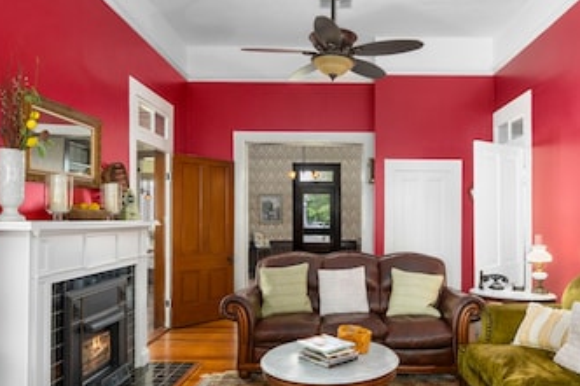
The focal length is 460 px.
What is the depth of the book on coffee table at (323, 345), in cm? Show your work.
Endpoints: (299, 342), (354, 348)
Real span ≈ 33.9 cm
Span in the image = √((354 − 299)² + (348 − 342)²) = 55 px
Depth = focal length × real span ÷ span in the image = 460 × 33.9 ÷ 55 = 283.5 cm
